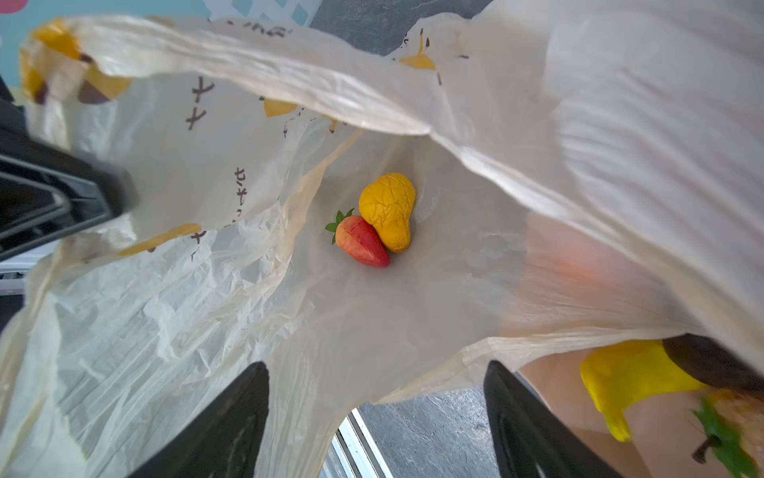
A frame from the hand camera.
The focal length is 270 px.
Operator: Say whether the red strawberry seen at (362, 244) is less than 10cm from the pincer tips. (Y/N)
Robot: N.
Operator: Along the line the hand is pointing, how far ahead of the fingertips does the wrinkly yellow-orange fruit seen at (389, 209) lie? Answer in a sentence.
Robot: The fingertips would come level with the wrinkly yellow-orange fruit seen at (389, 209) after a forward move of 20.9cm.
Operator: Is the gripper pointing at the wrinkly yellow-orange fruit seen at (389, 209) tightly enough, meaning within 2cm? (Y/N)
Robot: N.
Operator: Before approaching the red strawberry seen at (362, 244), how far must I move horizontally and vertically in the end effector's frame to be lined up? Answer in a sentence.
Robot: The in-plane displacement from the gripper axis to the red strawberry seen at (362, 244) amounts to 1.2cm left and 6.7cm down.
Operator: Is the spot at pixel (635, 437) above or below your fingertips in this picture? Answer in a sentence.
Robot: The spot at pixel (635, 437) appears below the fingertips in the picture.
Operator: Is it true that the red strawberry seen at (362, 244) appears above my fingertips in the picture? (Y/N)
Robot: Y.
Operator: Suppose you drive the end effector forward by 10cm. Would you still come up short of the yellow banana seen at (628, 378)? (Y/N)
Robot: N.
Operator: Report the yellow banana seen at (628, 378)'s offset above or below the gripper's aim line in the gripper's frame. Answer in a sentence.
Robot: The TCP, moving up or down in the gripper's own frame to center on the yellow banana seen at (628, 378), needs to go 6.4cm down.
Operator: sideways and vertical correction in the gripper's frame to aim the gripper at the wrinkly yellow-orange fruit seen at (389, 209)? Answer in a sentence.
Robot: To line the gripper up with the wrinkly yellow-orange fruit seen at (389, 209) in its own frame, it should move 1.8cm right and 2.6cm down.
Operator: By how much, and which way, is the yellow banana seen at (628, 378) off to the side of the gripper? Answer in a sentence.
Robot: In the left-right direction, the yellow banana seen at (628, 378) is displaced from the claw by 15.7cm right.
